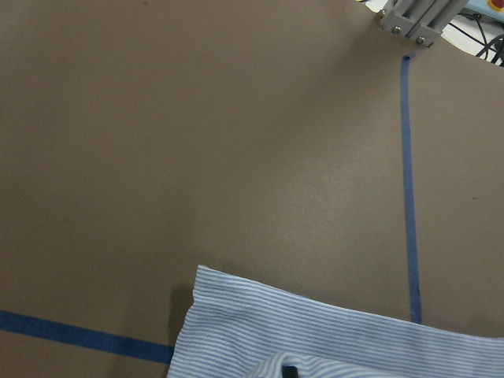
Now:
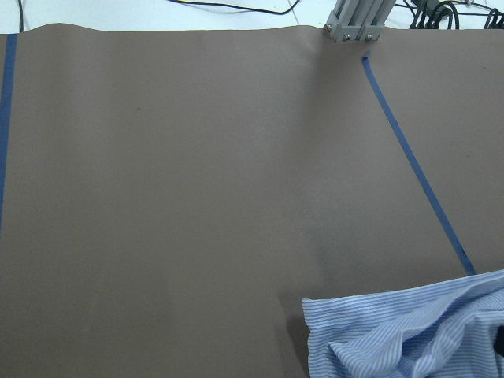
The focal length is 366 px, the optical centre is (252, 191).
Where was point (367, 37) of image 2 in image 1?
[419, 38]
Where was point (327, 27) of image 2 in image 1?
[381, 12]
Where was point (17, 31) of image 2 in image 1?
out of view
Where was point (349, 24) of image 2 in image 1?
[403, 14]
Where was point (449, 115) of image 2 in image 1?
[472, 150]
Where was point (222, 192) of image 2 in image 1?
[184, 114]
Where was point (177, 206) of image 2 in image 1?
[129, 106]
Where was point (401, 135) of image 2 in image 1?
[408, 145]
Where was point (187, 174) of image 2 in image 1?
[157, 82]
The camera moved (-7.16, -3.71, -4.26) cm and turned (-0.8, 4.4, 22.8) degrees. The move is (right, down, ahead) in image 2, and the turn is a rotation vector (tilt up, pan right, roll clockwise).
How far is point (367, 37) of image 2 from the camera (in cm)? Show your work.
Match in image 1: (419, 38)
Lens distortion: small
Without the rotation = (419, 38) rotated by (0.8, -4.4, -22.8) degrees = (317, -11)
Parallax in x = 317 - 367 = -50 px
Pixels from centre = 317 - 252 = 65 px
Depth = (focal length * move right - pixels from centre * move ahead) / parallax = (366 * (-7.16) - 65 * (-4.26)) / (-50) = (-2620.56 - (-276.9)) / (-50) = -2343.66 / (-50) = 46.9 cm
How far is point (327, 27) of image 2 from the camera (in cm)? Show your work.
Match in image 1: (381, 12)
Lens distortion: small
Without the rotation = (381, 12) rotated by (0.8, -4.4, -22.8) degrees = (273, -22)
Parallax in x = 273 - 327 = -54 px
Pixels from centre = 273 - 252 = 21 px
Depth = (focal length * move right - pixels from centre * move ahead) / parallax = (366 * (-7.16) - 21 * (-4.26)) / (-54) = (-2620.56 - (-89.46)) / (-54) = -2531.1 / (-54) = 46.9 cm
